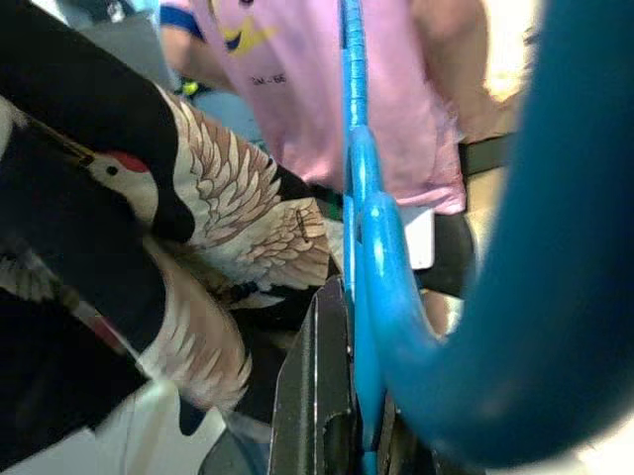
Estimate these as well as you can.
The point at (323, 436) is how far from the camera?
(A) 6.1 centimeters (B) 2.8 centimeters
(A) 6.1 centimeters
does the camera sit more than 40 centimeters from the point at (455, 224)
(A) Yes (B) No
(A) Yes
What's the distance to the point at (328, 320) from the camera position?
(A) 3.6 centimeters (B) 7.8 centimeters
(B) 7.8 centimeters
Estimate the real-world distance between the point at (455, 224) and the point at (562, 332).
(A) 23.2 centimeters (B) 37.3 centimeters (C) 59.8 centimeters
(C) 59.8 centimeters
